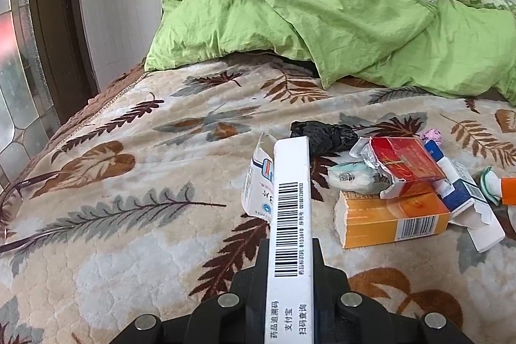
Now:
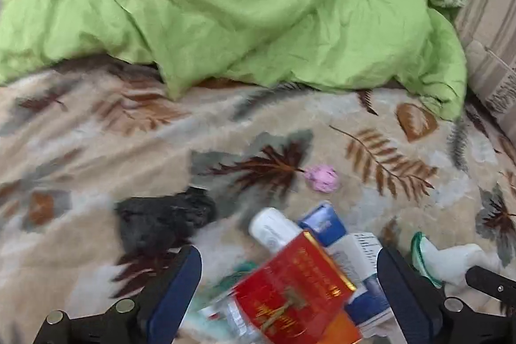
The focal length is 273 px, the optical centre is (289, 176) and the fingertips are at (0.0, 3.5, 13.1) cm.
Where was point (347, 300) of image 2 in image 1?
[441, 188]
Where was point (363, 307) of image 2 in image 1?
[452, 202]
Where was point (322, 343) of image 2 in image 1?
[420, 207]
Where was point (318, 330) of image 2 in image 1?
[419, 179]
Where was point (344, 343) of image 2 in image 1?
[437, 211]
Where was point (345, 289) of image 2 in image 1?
[441, 174]
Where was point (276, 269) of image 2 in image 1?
[395, 146]
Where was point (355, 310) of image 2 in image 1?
[447, 202]
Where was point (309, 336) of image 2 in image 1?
[414, 178]
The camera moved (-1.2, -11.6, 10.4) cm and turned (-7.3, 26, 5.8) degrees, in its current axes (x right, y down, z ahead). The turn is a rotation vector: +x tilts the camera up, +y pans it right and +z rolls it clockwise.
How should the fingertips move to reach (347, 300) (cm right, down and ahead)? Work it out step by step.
Same point in image 1: (441, 188)
Lens distortion: too large to triangulate
Depth: about 15.6 cm
Right of the camera: about 3.6 cm
Down from the camera: about 7.8 cm
From the fingertips = (right, down, depth) - fingertips = (3.6, 7.8, 15.6) - (0.0, 3.5, 13.1) = (3.6, 4.3, 2.5) cm
Between the fingers? no
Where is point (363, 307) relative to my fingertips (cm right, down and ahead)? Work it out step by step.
Same point in image 1: (452, 202)
Lens distortion: too large to triangulate
Depth: about 17.8 cm
Right of the camera: about 5.4 cm
Down from the camera: about 9.7 cm
From the fingertips = (right, down, depth) - fingertips = (5.4, 9.7, 17.8) - (0.0, 3.5, 13.1) = (5.4, 6.2, 4.7) cm
Between the fingers? no
